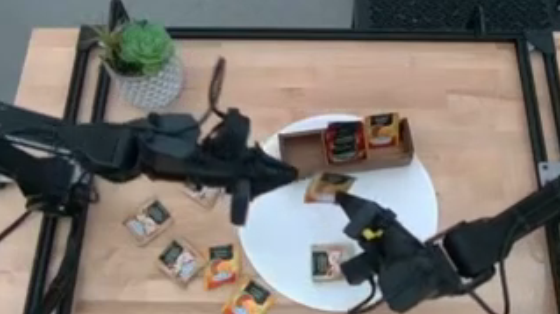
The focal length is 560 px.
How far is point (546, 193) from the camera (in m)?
0.681
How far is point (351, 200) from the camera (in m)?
0.834
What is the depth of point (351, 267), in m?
0.791
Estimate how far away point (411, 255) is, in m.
0.769
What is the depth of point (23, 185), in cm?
88.5
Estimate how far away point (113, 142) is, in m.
0.739
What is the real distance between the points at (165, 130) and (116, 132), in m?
0.101
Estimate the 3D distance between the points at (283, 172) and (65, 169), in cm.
38.9
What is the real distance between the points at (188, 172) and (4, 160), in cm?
29.1
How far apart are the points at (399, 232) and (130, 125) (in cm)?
40.1
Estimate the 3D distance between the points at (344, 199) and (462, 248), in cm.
18.8
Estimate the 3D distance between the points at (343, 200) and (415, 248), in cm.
12.8
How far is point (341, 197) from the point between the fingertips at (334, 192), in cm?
2.0
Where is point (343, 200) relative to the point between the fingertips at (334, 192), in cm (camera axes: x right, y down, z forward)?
1.2, 1.0, -2.0
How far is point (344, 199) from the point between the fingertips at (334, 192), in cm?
2.6
